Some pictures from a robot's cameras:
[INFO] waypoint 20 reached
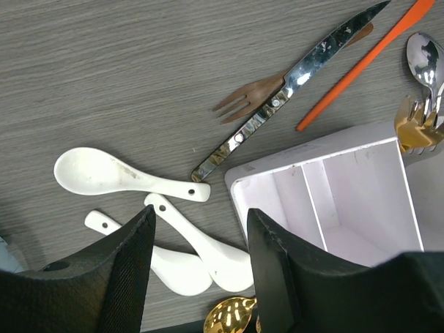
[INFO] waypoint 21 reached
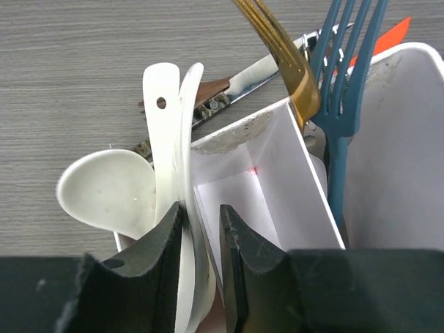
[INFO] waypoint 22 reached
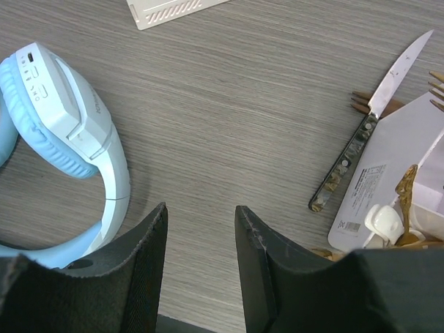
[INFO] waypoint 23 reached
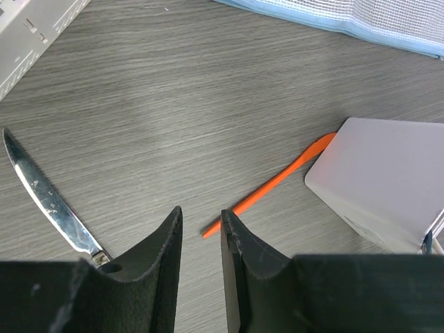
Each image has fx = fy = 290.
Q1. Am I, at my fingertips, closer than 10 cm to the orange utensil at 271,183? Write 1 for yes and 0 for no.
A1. 0

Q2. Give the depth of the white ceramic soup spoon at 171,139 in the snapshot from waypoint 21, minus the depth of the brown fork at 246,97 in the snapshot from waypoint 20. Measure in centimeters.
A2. -12.1 cm

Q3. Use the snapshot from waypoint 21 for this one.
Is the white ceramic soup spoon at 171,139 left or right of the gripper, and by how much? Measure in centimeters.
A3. left: 1.6 cm

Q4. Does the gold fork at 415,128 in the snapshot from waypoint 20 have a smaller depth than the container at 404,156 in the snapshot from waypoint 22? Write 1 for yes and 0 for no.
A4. 1

